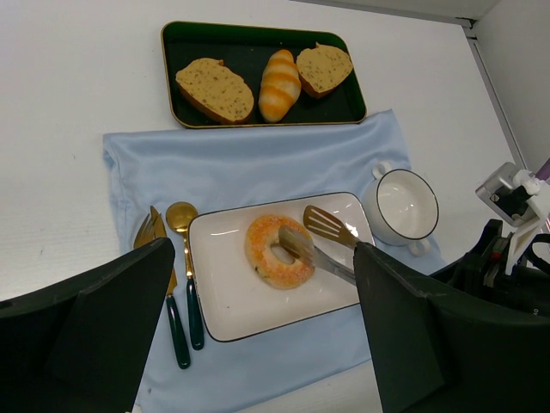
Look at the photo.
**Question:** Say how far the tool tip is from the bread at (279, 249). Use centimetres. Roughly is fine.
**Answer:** 28cm

